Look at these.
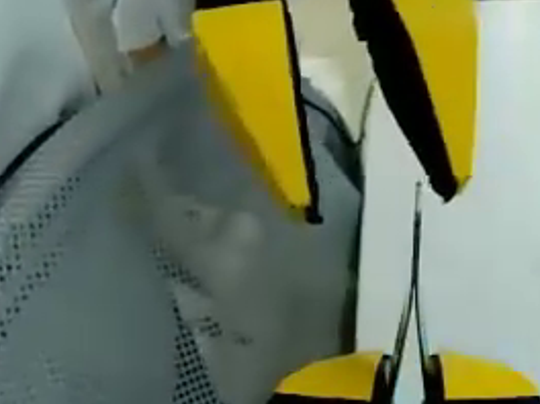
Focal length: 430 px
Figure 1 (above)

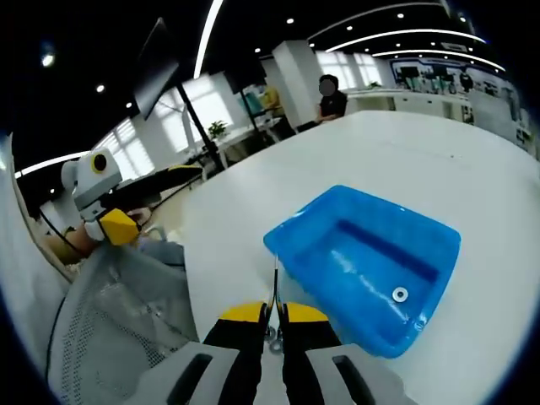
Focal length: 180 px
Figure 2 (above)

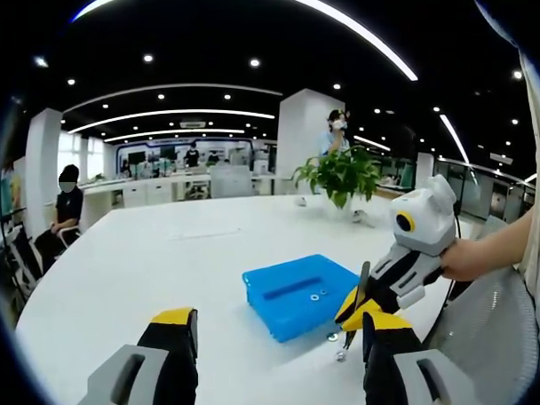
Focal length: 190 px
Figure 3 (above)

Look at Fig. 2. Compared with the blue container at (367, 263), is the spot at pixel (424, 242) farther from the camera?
No.
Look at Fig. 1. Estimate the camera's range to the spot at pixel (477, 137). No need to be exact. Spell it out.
Three hundred twenty-two millimetres.
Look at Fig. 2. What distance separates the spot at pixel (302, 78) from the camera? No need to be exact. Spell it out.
Two thousand eight hundred fifty millimetres.
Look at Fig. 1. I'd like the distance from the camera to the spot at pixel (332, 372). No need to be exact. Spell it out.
Ninety-four millimetres.
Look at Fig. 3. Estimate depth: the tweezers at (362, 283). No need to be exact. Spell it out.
One hundred sixty-six millimetres.
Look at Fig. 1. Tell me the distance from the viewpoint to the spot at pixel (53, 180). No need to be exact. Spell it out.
One hundred seventy-four millimetres.
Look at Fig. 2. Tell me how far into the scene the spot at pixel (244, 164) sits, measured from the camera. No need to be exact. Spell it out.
Six hundred fifty-nine millimetres.
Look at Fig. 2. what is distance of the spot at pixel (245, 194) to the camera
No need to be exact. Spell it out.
Four hundred thirty-one millimetres.
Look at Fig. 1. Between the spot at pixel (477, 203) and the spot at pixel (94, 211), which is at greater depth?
The spot at pixel (477, 203).
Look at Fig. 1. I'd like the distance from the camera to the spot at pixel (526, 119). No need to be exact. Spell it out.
Three hundred twenty-one millimetres.
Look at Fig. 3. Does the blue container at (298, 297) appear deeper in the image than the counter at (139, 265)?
No.
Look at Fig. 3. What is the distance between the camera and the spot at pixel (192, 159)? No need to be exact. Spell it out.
Four thousand nine hundred millimetres.
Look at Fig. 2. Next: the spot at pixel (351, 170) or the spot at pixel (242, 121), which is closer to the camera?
The spot at pixel (351, 170).
